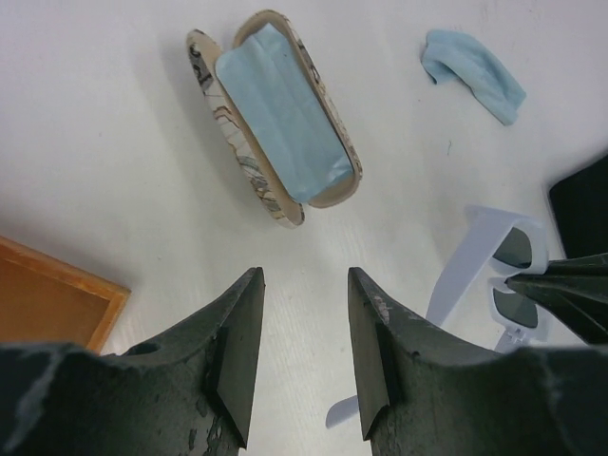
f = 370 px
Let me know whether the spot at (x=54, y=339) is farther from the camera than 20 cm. yes
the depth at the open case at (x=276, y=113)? About 30.7 cm.
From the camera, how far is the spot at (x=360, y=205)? Maybe 34.3 cm.
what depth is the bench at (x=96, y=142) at Its depth is about 26.8 cm.
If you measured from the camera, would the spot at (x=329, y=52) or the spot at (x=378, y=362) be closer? The spot at (x=378, y=362).
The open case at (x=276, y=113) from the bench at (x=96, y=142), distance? About 13.8 cm apart.
